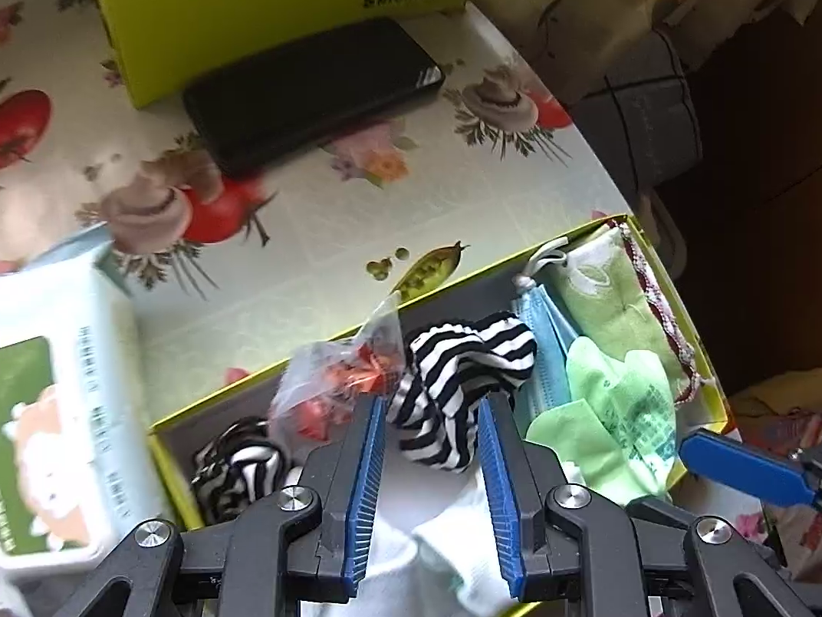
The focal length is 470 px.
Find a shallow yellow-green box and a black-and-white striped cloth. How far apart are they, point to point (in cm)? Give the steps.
Shallow yellow-green box: at (176, 24), depth ≈ 20.6 cm
Black-and-white striped cloth: at (453, 363), depth ≈ 18.9 cm
Gap in the image plane ≈ 23.3 cm
Depth gap = 20.6 - 18.9 = 1.7 cm
Distance = sqrt(gap in the image plane^2 + depth gap^2) = sqrt(23.3^2 + 1.7^2) = 23.4 cm
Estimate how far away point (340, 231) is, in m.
0.255
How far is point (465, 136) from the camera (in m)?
0.301
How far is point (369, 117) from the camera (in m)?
0.284
